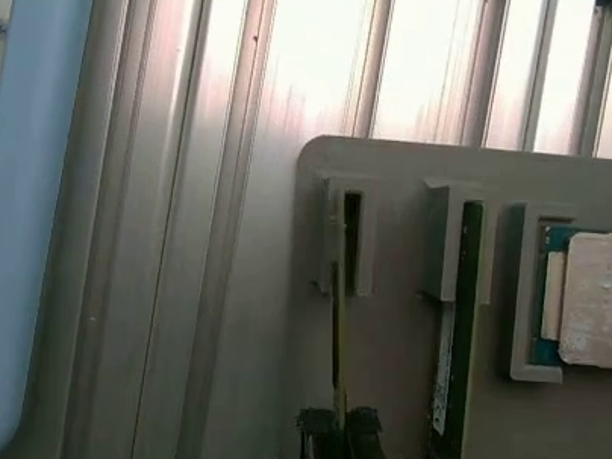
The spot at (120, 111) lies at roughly 8 inches from the camera.
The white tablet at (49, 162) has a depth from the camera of 7 inches.
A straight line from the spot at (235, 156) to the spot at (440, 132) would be 3 inches long.
